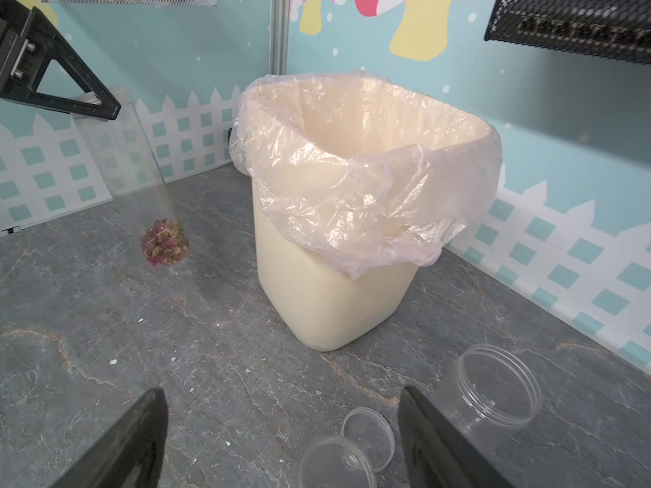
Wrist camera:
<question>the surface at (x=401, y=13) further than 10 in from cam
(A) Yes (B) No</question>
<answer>A</answer>
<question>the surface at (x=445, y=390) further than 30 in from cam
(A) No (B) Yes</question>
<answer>A</answer>
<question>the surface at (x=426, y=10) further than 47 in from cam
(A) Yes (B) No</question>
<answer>B</answer>
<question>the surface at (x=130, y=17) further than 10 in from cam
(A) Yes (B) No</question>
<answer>A</answer>
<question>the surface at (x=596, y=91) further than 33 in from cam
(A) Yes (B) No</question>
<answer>B</answer>
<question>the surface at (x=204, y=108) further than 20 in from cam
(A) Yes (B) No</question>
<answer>A</answer>
